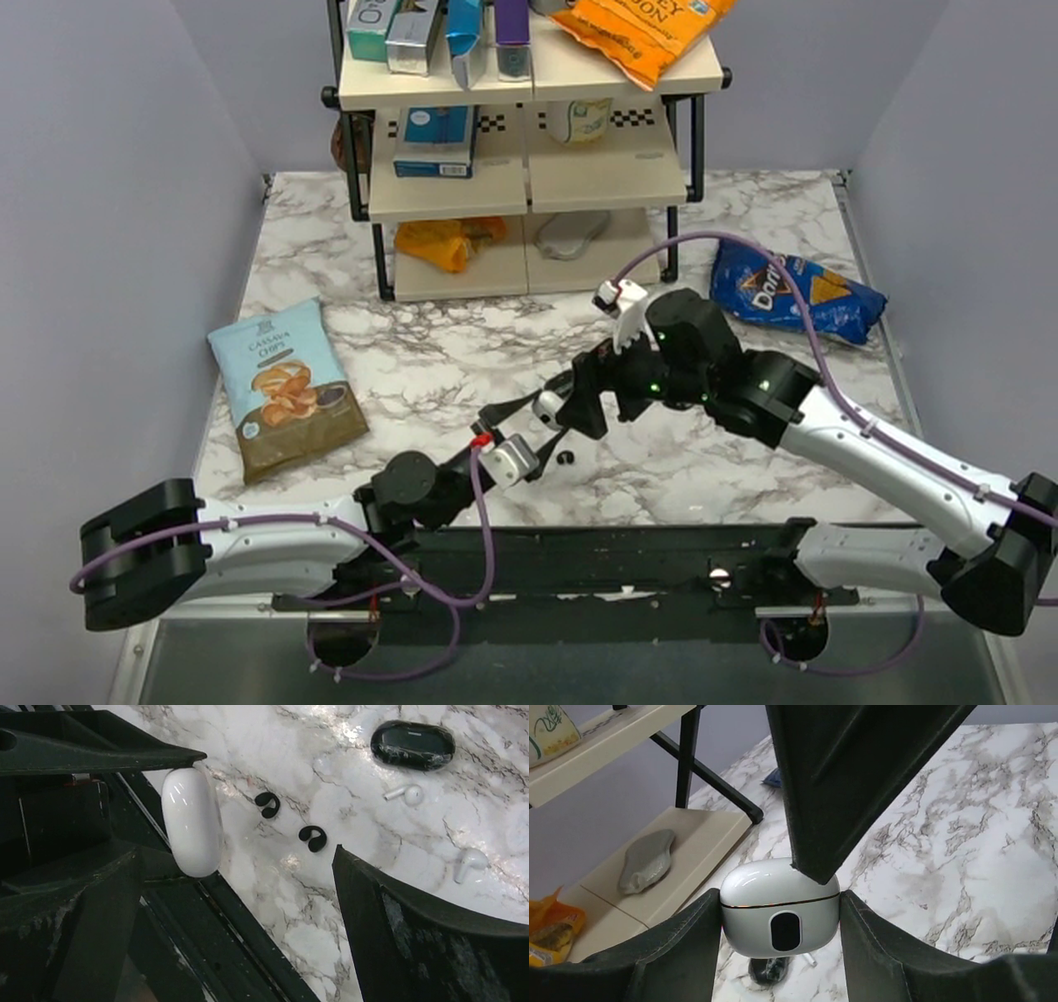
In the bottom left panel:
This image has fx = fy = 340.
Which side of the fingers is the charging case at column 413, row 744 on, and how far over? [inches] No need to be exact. For the charging case at column 413, row 744: 6 inches right.
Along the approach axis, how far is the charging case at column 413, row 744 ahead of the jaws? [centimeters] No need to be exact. 14 centimeters forward.
